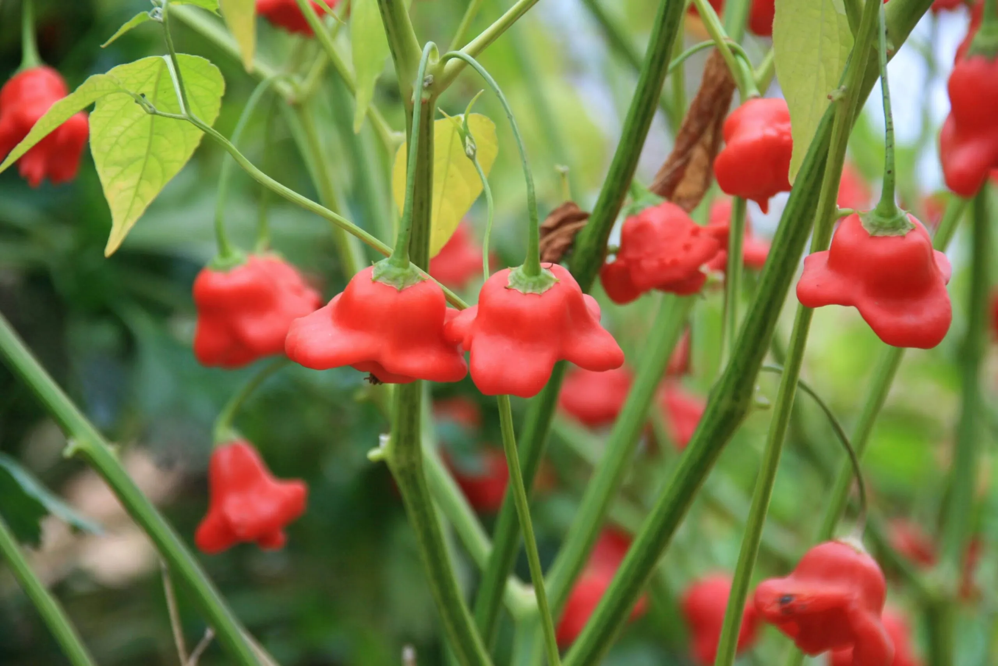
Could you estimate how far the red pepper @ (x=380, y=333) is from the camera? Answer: ~39.4 cm
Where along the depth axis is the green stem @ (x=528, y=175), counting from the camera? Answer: ~38.9 cm
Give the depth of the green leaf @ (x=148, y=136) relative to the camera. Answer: ~44.0 cm
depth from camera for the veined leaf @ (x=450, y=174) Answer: ~45.3 cm
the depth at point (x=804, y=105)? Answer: ~40.1 cm
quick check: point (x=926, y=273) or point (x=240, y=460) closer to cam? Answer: point (x=926, y=273)
